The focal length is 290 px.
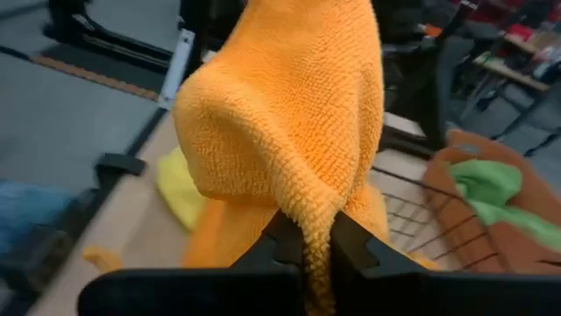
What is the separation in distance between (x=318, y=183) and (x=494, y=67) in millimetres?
3387

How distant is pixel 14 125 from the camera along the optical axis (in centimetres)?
124.8

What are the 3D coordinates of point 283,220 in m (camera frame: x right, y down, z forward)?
(0.000, 0.018, 0.083)

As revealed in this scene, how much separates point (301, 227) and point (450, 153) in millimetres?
614

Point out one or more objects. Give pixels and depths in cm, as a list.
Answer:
- orange towel (318, 233): 7.7 cm

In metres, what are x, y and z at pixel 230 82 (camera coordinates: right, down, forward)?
(-0.019, -0.028, 0.104)

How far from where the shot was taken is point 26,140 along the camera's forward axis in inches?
46.55

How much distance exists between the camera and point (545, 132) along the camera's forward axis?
3.483m

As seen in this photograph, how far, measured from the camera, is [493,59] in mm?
2842

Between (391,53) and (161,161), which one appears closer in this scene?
(391,53)

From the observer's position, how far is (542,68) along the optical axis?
109.47 inches

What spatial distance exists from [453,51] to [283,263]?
0.669 feet

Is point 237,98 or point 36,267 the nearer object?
point 237,98

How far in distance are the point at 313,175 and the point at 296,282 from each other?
5.2cm

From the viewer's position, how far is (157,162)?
1.346 ft

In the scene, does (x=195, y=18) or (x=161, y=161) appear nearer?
(x=161, y=161)

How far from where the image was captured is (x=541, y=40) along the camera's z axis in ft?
9.637

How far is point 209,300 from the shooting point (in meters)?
0.036
